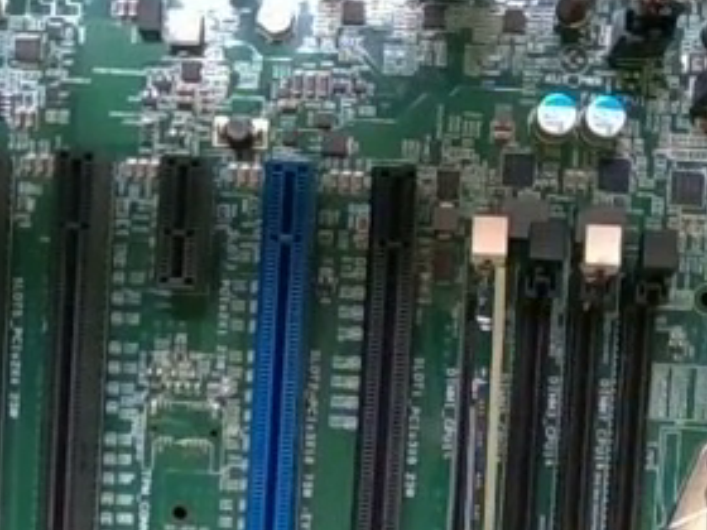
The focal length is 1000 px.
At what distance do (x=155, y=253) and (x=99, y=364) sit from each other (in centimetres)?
2.6

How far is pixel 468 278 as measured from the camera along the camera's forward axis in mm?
198

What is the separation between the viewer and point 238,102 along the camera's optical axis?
0.206 metres

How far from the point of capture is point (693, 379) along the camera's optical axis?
0.635 ft

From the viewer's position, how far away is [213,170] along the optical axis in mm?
202

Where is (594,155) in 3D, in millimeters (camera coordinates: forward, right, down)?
(200, 48, -21)

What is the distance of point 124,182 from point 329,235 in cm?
4.2

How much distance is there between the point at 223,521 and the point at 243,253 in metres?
0.054

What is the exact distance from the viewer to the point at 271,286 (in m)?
0.192

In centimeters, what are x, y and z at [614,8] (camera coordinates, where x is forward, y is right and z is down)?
(20.3, 5.2, -5.0)

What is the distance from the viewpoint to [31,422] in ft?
0.659

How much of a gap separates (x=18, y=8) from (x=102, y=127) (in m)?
0.029

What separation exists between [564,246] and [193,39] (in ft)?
0.279

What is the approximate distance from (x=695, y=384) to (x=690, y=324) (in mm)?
12

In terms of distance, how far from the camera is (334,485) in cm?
19.6

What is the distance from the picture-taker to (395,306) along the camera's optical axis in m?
0.195

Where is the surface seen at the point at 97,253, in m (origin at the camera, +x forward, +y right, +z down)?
(0.201, -0.051, -0.002)

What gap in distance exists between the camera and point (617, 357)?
19.4 centimetres
